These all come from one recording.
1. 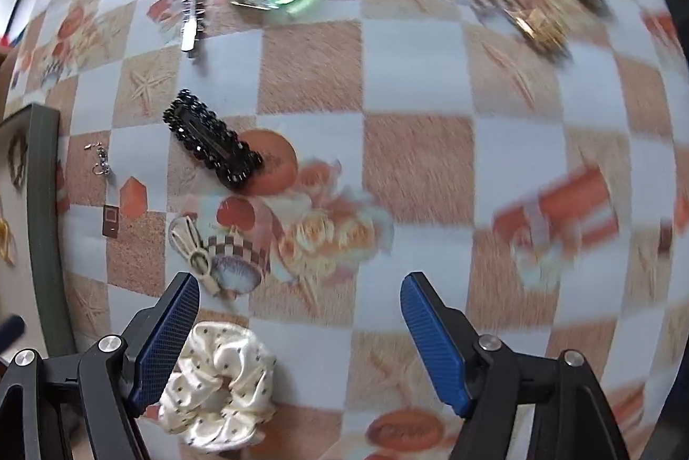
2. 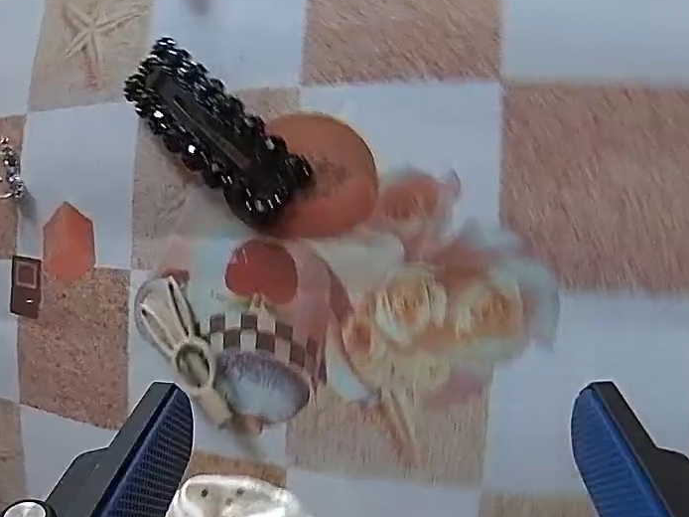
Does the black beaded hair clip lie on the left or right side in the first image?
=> left
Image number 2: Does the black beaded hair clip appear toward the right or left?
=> left
